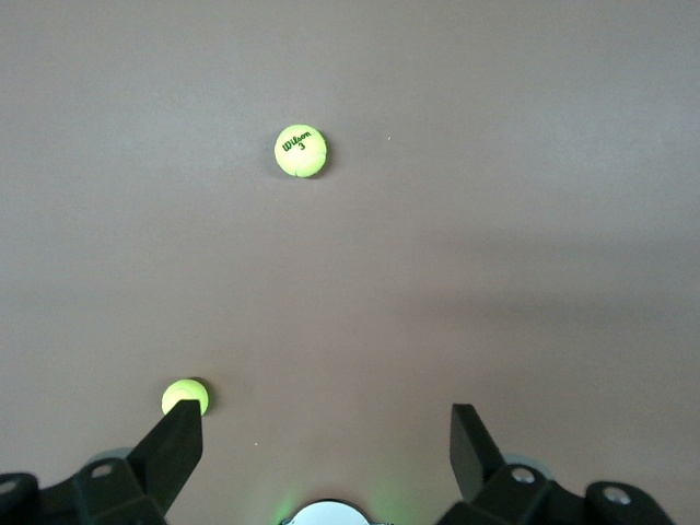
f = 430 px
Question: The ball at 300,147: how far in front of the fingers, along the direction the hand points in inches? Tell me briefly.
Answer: The ball at 300,147 is 15.8 in ahead.

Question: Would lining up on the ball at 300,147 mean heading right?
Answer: No

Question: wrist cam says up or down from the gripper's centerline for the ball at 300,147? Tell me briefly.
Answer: Needs to go up.

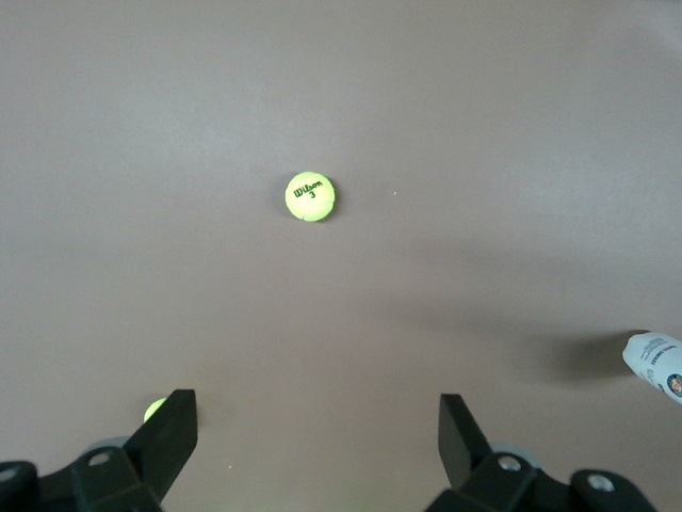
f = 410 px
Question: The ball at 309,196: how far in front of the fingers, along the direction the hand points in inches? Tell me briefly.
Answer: The ball at 309,196 is 16.0 in ahead.

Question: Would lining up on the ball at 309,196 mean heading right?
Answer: No

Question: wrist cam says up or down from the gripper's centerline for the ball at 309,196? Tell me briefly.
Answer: Needs to go up.

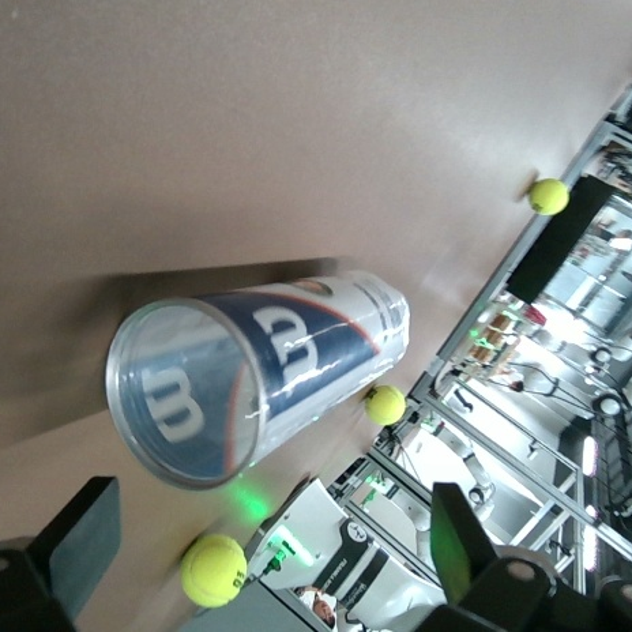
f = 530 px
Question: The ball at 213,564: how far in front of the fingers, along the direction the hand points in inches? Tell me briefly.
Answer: The ball at 213,564 is 13.2 in ahead.

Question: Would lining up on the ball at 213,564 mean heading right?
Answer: No

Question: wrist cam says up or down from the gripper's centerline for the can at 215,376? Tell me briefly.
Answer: Needs to go up.

